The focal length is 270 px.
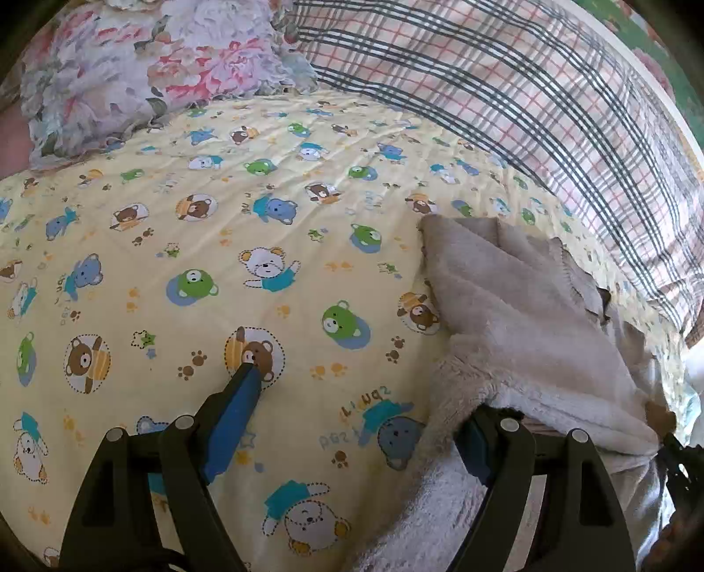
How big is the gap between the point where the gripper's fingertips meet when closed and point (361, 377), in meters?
0.010

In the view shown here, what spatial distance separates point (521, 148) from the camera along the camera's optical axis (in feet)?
1.073

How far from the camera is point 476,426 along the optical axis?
0.076 meters

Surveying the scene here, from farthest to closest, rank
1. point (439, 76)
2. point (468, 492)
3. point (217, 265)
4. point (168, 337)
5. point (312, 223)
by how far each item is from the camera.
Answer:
point (439, 76) → point (312, 223) → point (217, 265) → point (168, 337) → point (468, 492)

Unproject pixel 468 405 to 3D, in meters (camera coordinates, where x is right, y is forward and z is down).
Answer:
(0.045, 0.087, 0.041)

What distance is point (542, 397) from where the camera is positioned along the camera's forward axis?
0.087m

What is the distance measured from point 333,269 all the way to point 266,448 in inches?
4.34

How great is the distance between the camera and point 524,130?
0.305 metres

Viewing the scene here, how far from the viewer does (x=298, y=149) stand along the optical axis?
0.238m

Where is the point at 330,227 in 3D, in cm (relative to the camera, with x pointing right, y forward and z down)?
(-1.2, 19.0, -4.7)

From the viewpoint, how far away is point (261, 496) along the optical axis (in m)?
0.083

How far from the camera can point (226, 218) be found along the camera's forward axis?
16.8 centimetres

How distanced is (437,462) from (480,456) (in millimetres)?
24

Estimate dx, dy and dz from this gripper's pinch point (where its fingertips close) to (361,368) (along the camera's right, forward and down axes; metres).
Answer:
(0.008, 0.004, 0.003)

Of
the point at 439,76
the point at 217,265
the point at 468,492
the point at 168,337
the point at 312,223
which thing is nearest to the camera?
the point at 468,492

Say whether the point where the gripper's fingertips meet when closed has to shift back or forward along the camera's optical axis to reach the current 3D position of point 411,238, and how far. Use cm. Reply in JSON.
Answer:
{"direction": "forward", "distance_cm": 7.6}

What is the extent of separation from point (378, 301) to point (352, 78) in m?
0.411

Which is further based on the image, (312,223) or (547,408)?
(312,223)

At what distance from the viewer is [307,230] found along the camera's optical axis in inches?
7.17

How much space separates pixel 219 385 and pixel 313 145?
0.786 ft

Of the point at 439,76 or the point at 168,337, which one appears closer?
the point at 168,337

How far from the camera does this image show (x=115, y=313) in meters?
0.105

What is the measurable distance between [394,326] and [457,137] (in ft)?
1.164

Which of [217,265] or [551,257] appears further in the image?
[551,257]

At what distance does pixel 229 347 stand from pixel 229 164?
0.169 m

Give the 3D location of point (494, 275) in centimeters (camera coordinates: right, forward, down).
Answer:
(10.8, 17.8, -1.4)

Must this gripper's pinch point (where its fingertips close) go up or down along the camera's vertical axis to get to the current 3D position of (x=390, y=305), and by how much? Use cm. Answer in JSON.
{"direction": "up", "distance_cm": 2.8}
